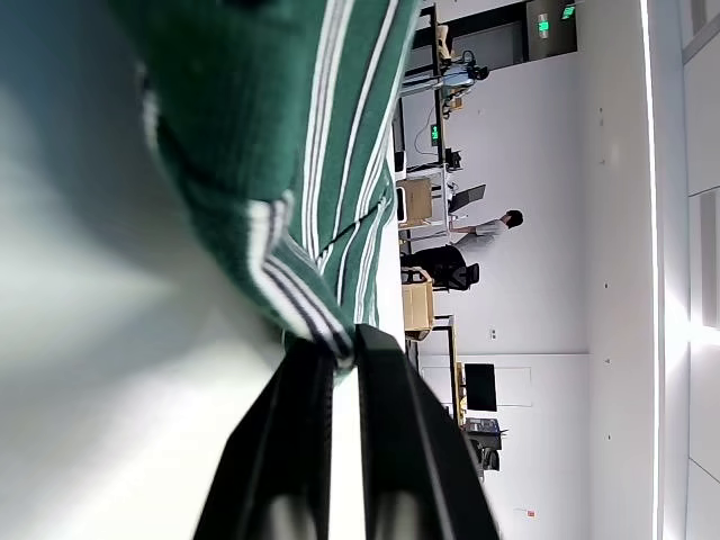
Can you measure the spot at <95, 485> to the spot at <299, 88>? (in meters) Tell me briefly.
Approximately 0.103m.
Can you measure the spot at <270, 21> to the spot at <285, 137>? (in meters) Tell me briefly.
Approximately 0.020m.
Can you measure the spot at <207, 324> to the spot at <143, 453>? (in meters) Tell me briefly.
Approximately 0.041m.
